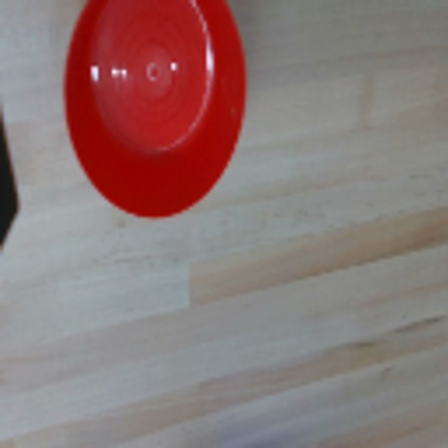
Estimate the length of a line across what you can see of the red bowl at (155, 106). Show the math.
Real size ≈ 11.9 cm
Edge pixels: (68, 108), (243, 108)
Size in pixels = 243 - 68 = 175 px
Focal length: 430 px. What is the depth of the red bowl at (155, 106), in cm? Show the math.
Depth = focal length * real size / size in pixels = 430 * 11.9 / 175 = 29.2 cm
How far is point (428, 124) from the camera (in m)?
0.390
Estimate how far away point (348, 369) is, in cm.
48.6
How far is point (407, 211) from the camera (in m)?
0.422
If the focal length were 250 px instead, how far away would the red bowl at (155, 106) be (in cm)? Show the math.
Depth = focal length * real size / size in pixels = 250 * 11.9 / 175 = 17.0 cm
